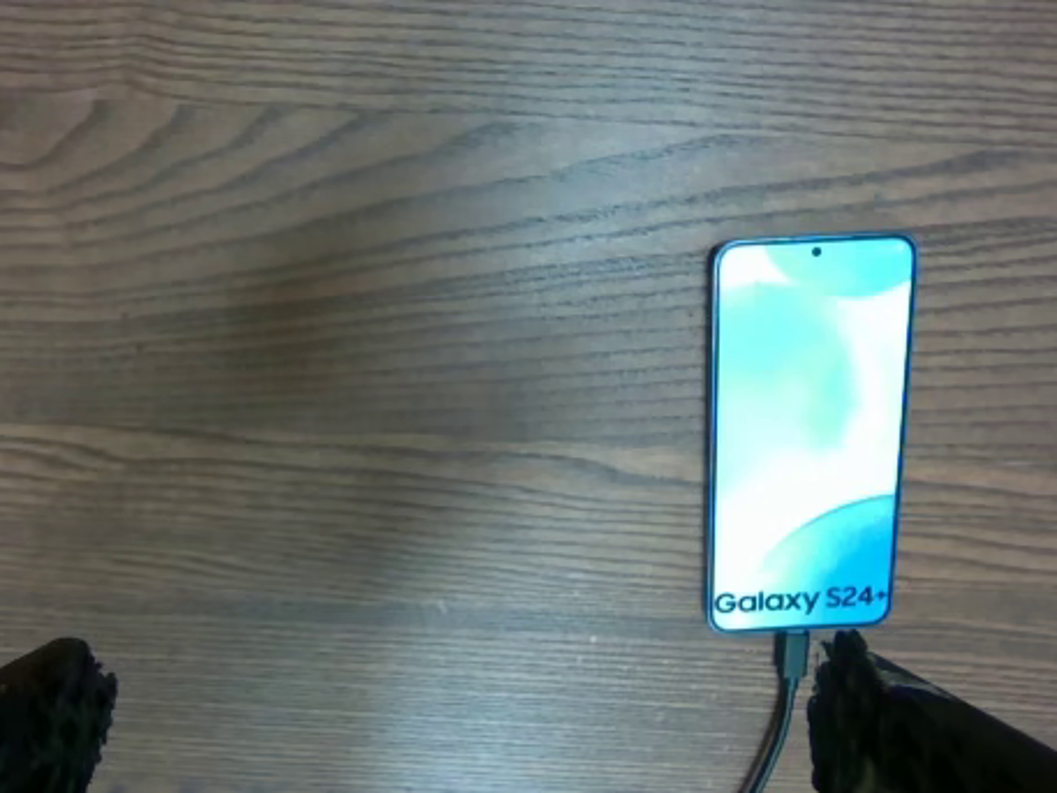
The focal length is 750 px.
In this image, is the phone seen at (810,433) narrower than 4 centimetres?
no
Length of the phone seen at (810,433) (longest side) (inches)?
about 6.1 inches
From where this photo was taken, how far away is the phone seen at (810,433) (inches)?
about 11.4 inches
